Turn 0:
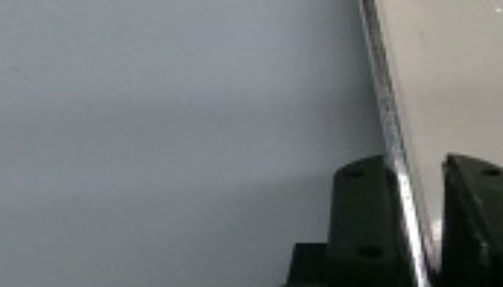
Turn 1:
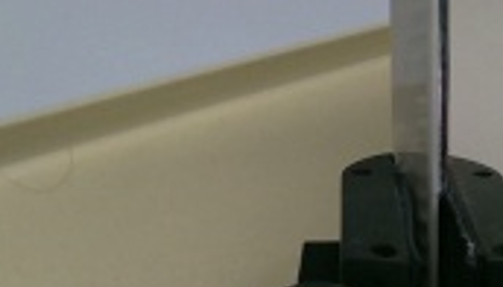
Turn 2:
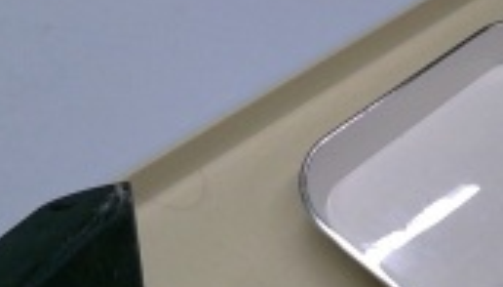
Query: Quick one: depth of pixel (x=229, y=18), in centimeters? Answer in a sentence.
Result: Pixel (x=229, y=18) sits about 32.6 cm away.
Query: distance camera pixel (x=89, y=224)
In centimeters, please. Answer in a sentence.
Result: Its depth is about 8.9 cm.
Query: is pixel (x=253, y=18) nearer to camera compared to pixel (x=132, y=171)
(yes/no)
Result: No.
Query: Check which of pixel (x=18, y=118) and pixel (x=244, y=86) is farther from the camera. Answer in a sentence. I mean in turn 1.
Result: The farther one is pixel (x=244, y=86).
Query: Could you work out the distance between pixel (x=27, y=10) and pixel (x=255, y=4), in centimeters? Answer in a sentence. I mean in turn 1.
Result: It comes to 8.9 cm.
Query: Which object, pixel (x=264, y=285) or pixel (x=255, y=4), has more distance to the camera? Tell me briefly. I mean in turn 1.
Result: Pixel (x=255, y=4).
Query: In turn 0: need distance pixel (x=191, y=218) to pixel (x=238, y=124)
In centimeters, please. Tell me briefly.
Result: Approximately 2.1 cm.
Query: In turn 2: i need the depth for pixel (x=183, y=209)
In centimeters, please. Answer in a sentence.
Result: Its depth is about 24.1 cm.
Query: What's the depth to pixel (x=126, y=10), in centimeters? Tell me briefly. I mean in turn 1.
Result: 27.2 cm.
